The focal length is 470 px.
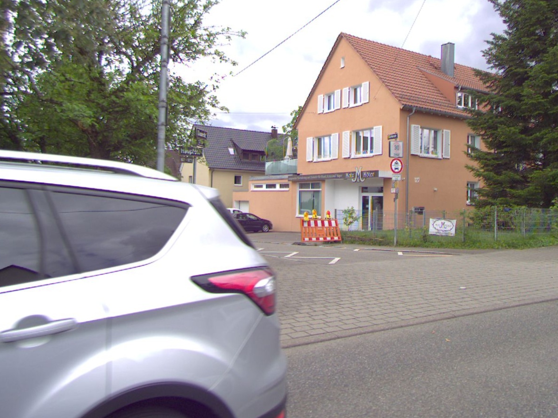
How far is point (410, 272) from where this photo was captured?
374 inches

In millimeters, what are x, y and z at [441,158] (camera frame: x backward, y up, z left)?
(-27646, 2905, -9634)

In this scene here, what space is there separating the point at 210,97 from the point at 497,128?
14.7m

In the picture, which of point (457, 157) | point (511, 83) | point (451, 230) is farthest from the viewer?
point (457, 157)

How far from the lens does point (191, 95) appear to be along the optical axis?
32.6 feet

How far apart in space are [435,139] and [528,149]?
6641 mm

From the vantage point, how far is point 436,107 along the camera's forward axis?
2655 centimetres

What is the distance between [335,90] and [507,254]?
19.4m

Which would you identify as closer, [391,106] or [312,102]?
[391,106]

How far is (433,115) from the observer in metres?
27.1

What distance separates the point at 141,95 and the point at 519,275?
316 inches

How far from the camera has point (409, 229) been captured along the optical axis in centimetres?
1985

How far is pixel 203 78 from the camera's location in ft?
32.9

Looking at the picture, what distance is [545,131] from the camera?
61.8 feet

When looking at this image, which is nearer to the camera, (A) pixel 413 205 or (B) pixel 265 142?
(A) pixel 413 205

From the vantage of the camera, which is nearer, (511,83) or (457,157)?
(511,83)

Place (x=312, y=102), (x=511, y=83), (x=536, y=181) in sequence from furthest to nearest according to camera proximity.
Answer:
(x=312, y=102)
(x=511, y=83)
(x=536, y=181)

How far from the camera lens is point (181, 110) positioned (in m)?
10.3

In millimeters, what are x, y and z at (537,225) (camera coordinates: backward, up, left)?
(-16680, -551, -9197)

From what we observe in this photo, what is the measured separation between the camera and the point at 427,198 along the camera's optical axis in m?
27.0

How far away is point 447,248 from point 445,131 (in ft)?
50.6

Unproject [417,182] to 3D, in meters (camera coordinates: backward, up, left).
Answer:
(-26.61, 1.45, -7.92)

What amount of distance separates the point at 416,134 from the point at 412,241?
11036mm
